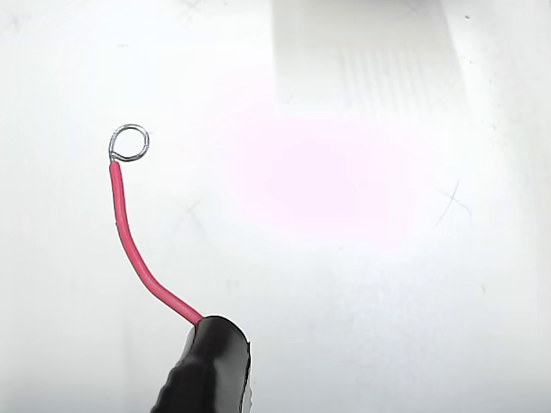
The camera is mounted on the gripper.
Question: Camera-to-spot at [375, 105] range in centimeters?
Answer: Roughly 18.6 centimetres from the viewpoint.

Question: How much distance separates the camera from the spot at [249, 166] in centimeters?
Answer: The camera is 17.7 centimetres from the spot at [249, 166].

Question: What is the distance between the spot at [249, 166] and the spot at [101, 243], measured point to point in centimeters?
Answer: My estimate is 4.7 centimetres.

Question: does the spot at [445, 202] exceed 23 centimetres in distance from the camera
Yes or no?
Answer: No

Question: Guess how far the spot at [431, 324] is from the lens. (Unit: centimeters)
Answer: Roughly 15.9 centimetres from the viewpoint.

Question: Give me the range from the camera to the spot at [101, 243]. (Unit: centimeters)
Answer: It's 16.7 centimetres away.

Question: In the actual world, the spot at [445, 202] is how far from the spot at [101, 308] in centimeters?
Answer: I'd say 10.0 centimetres.

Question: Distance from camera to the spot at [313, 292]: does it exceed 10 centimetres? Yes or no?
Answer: Yes

